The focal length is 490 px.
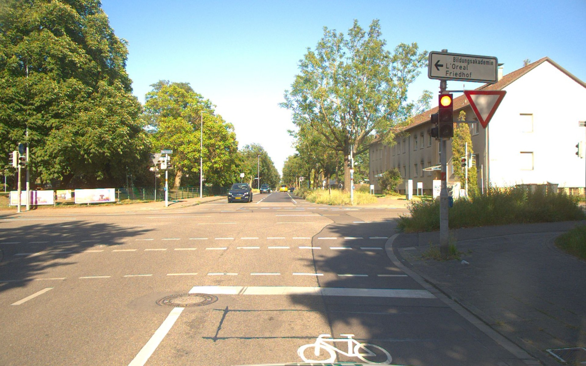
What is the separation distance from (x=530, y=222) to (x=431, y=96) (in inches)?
987

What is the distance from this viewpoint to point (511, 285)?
7.05 metres

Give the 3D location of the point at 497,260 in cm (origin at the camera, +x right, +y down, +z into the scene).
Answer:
(362, 138, 890)

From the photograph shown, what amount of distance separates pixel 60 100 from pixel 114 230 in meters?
16.3

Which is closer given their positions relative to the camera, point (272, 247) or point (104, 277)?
point (104, 277)

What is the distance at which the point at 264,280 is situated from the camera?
24.7ft

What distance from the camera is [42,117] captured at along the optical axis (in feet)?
96.7

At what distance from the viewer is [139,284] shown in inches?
292

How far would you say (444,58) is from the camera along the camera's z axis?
9653mm

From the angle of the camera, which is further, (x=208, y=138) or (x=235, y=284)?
(x=208, y=138)

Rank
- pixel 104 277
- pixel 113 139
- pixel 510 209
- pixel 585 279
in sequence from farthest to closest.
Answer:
pixel 113 139 > pixel 510 209 > pixel 104 277 > pixel 585 279

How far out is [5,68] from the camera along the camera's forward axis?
93.8ft

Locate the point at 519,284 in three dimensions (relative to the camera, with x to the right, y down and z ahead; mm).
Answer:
(3168, 1416, 7037)

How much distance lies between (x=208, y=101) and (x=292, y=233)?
44.4 metres

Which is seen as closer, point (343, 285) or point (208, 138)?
point (343, 285)

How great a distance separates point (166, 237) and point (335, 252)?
536 centimetres

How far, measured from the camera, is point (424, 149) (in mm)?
50377

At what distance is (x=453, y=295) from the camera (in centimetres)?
678

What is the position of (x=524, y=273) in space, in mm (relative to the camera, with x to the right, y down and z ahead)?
(3559, 1402, 7734)

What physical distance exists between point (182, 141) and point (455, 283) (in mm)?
45728

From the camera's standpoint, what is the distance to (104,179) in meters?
33.6

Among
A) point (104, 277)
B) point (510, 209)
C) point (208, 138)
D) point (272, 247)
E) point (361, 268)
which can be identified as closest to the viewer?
point (104, 277)

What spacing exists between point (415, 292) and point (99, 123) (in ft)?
85.2
